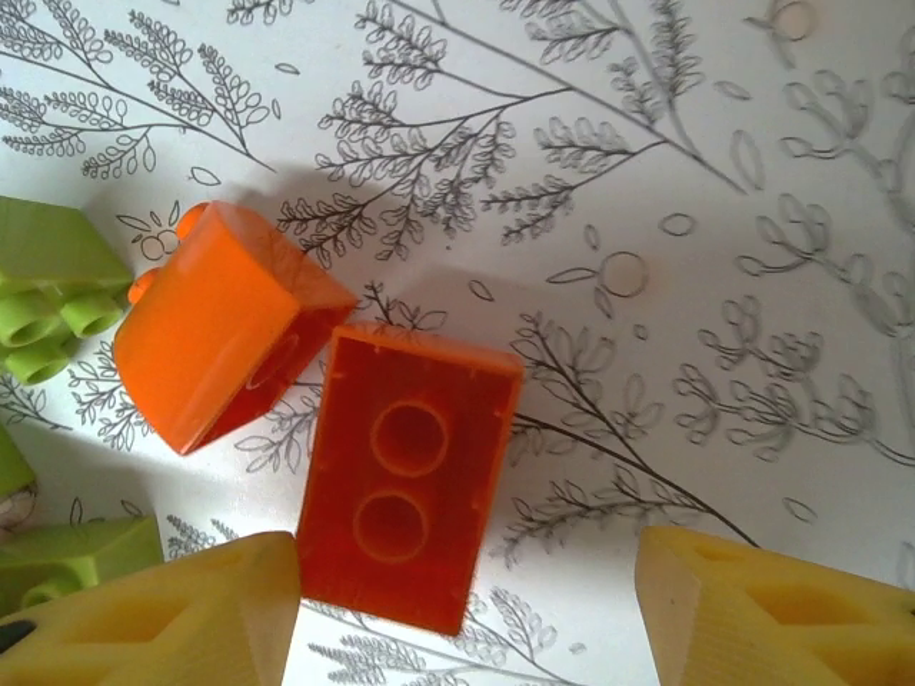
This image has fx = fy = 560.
The gap from the gripper tips to the green lego seen at (65,282) is around 8.6 cm.
In the tool frame, the up-or-down offset from the tool line to the orange block seen at (418,408) is 2.2 cm up.
The lateral shift required before the jaws line up with the orange block seen at (418,408) is 0.8 cm left.
Only counting the approach direction, the orange block seen at (418,408) is forward of the fingertip plane by 1.1 cm.
